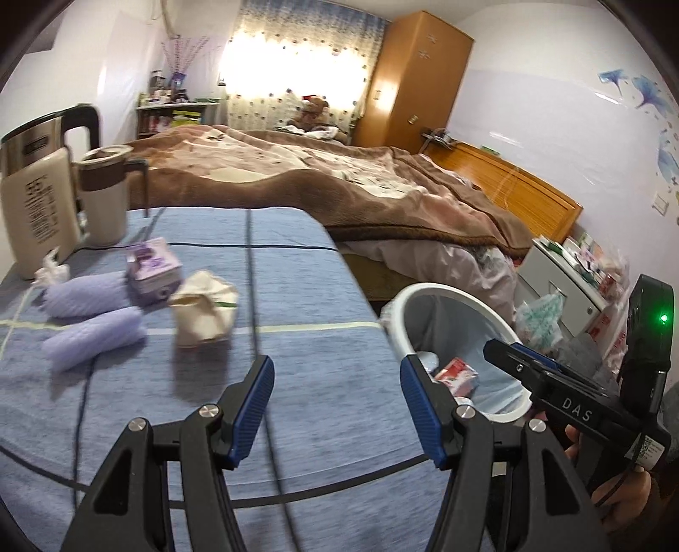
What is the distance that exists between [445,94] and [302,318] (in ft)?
7.811

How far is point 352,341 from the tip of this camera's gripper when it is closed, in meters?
0.132

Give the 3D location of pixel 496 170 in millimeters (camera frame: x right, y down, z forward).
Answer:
(1017, -769, 1289)

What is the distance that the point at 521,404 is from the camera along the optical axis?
0.242 metres

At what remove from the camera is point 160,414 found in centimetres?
14.9

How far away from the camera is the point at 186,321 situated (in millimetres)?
162

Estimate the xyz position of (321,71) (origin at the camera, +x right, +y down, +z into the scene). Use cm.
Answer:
(-13.7, -219.2, 191.1)

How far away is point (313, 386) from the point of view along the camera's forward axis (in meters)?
0.211

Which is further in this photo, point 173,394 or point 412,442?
point 412,442

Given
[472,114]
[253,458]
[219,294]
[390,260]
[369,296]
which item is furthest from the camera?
[472,114]

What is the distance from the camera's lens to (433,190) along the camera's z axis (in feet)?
4.081

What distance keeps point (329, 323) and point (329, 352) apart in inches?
1.51

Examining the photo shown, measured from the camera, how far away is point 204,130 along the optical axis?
50.35 inches

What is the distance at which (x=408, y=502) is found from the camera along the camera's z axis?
143 mm

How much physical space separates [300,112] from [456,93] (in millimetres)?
1503

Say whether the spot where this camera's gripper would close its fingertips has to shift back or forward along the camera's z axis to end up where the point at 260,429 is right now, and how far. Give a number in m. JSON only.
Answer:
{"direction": "forward", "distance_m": 0.039}

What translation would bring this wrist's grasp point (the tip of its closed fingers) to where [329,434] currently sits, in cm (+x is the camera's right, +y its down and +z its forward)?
(-0.4, 7.4, 5.0)

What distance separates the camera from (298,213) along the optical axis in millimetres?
473

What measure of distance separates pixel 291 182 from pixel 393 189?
1.843ft

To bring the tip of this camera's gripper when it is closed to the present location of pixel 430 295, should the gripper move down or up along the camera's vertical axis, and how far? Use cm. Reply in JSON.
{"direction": "up", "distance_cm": 3.0}

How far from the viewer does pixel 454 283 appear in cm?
76.6

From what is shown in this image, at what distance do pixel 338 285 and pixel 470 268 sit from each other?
0.623 meters

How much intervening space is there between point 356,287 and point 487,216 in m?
0.963

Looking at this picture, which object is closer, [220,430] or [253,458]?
[220,430]

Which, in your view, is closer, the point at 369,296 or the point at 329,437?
the point at 329,437

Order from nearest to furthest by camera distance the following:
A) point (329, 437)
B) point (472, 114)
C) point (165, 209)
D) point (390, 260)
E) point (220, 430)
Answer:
1. point (220, 430)
2. point (329, 437)
3. point (165, 209)
4. point (390, 260)
5. point (472, 114)

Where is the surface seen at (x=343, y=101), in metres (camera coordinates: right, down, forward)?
(0.080, -1.925, 2.129)
